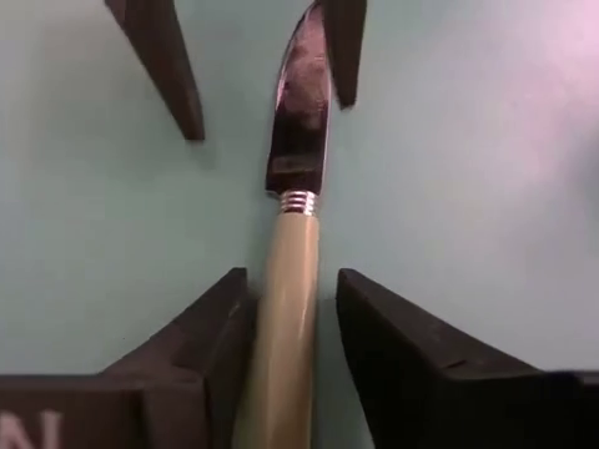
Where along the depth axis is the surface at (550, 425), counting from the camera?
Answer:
Close to 42 millimetres.
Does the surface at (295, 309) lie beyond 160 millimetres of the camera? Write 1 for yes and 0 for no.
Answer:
0
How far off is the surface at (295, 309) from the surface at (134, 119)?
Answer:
Roughly 73 millimetres in a straight line.
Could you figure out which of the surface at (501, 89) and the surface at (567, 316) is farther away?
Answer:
I think the surface at (501, 89).
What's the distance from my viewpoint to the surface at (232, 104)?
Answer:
122 millimetres.
